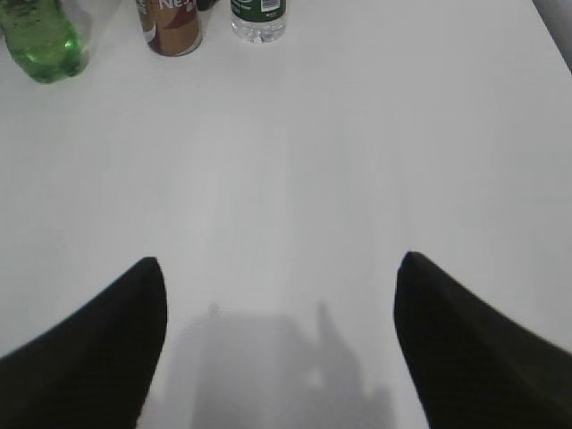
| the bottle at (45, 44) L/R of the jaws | left |
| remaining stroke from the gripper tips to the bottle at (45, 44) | 242 mm |
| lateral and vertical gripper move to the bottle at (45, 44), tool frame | 168 mm to the left, 42 mm up |
